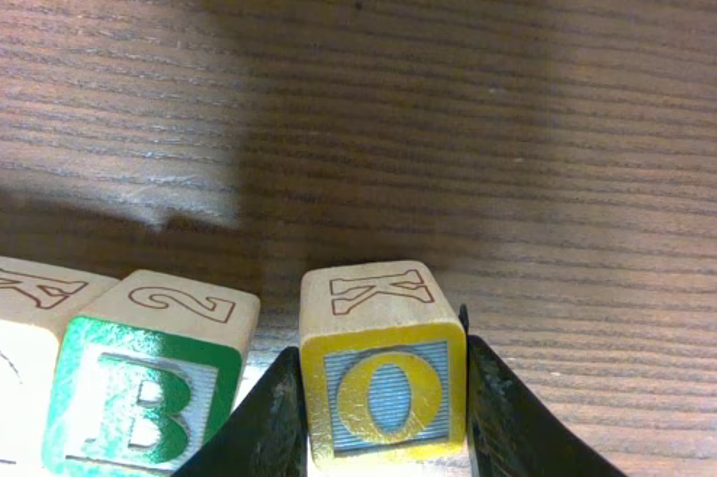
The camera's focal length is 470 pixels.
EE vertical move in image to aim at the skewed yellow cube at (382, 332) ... Up.
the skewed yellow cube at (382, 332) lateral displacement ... 0.002 m right.
